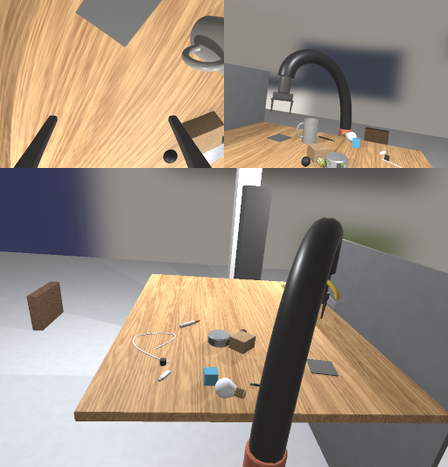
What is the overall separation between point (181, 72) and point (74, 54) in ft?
0.568

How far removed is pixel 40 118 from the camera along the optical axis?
290 mm

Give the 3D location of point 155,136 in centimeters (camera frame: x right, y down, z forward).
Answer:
(8.9, 10.9, 29.7)

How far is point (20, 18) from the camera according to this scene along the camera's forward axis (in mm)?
203

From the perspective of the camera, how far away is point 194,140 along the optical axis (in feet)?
0.786

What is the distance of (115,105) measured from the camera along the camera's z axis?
26.5 cm

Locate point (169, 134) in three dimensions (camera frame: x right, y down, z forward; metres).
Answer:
(0.120, 0.106, 0.294)

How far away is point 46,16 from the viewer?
0.661 ft

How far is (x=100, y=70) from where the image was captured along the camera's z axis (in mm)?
238

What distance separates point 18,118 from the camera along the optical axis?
0.970 feet

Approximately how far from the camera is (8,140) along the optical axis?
1.111ft

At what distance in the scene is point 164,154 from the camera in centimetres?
30.4

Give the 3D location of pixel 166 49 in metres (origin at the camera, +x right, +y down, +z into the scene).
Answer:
(0.083, -0.052, 0.218)
